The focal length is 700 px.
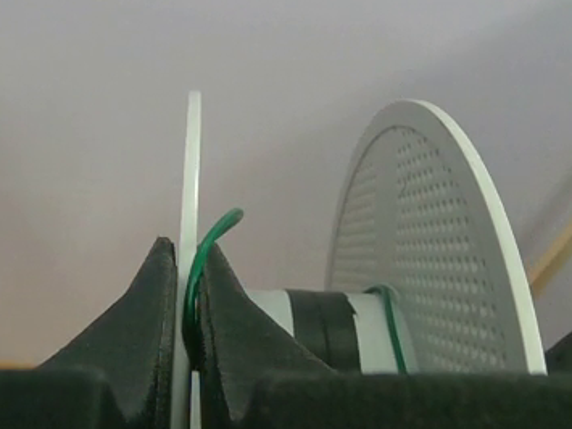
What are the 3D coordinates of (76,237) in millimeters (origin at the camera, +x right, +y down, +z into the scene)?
(-192, 21, 619)

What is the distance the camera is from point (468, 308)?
15.7 centimetres

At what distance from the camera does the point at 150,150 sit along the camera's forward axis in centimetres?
57.7

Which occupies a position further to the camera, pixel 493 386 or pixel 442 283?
pixel 442 283

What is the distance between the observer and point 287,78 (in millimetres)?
567

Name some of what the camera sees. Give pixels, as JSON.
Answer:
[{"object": "thin green wire", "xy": [208, 244]}]

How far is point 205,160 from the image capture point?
0.60 meters

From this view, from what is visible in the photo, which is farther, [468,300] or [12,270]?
[12,270]

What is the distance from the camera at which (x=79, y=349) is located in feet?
0.29

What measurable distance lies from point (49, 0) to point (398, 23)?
27.2cm

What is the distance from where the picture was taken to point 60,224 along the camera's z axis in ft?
1.98

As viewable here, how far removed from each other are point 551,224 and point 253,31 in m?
0.41

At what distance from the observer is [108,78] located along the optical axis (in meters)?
0.52

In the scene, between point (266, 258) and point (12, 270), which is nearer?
point (12, 270)

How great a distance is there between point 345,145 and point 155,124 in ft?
0.57

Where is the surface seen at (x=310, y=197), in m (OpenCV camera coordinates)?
(0.020, -0.017, 0.658)

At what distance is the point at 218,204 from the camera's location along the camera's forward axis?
635 millimetres

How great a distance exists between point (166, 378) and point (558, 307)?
864 millimetres
